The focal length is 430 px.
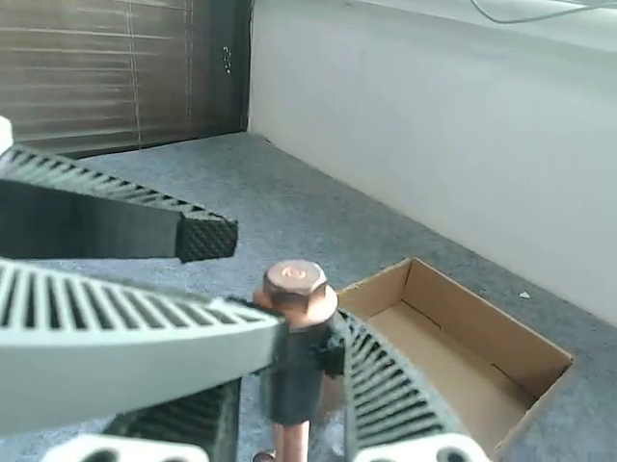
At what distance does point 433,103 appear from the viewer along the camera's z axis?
523mm

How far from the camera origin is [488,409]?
329mm

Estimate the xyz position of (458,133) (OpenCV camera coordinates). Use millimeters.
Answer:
(162, -115, 509)

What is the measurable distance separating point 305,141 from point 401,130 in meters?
0.192

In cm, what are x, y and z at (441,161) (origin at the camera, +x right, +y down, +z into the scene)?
(14.9, -8.6, 53.5)

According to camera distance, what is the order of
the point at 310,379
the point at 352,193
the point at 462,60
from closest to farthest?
the point at 310,379 < the point at 462,60 < the point at 352,193

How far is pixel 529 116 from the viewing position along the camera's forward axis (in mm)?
449

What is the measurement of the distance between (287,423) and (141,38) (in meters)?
0.690

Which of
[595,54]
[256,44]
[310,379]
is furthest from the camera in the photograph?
[256,44]

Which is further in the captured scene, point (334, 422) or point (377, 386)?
point (334, 422)

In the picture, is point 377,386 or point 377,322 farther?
point 377,322

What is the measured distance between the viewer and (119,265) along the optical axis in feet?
1.447

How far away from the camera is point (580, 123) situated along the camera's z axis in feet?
1.372

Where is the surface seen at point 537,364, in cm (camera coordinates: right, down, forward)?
(16.8, 10.3, 33.7)

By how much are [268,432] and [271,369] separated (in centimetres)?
21.1

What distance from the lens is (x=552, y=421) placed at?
1.079 feet

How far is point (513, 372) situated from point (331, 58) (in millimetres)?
470

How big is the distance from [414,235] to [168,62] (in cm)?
48.0

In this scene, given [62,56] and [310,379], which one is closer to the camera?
[310,379]

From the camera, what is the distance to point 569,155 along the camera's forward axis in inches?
17.01

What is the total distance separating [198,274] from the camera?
0.440m

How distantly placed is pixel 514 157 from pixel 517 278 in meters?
0.136

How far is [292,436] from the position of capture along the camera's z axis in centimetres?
12.8
